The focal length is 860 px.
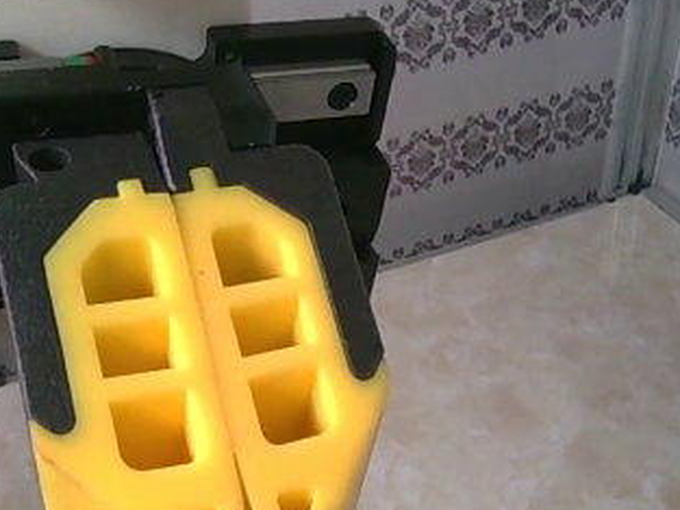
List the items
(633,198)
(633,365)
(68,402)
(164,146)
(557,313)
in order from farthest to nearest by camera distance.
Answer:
(633,198) → (557,313) → (633,365) → (164,146) → (68,402)

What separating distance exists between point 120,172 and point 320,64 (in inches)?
2.09

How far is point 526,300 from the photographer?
822 mm

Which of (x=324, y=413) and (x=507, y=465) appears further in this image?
(x=507, y=465)

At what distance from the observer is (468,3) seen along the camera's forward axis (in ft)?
2.727

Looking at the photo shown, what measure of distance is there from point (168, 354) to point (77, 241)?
21 mm

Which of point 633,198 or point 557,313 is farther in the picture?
point 633,198

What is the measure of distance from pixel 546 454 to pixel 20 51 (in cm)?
58.9

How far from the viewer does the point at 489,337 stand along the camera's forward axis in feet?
2.570

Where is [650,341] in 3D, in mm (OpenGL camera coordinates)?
(269, -77, -762)

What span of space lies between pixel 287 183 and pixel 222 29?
0.044 meters

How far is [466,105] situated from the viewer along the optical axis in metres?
0.891

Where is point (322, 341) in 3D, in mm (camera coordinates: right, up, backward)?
(-3, -13, -122)

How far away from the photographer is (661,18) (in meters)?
0.892

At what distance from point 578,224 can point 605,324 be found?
157 mm

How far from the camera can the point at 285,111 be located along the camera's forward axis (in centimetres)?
16.8

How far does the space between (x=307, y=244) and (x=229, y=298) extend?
0.051ft

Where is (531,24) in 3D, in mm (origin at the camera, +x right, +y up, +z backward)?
(181, 218, -869)

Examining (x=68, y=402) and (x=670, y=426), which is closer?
(x=68, y=402)

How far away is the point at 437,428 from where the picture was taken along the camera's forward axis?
697 millimetres

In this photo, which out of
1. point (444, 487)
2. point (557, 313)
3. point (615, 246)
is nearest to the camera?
point (444, 487)

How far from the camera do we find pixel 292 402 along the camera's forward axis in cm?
12.3

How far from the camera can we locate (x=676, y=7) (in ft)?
2.898
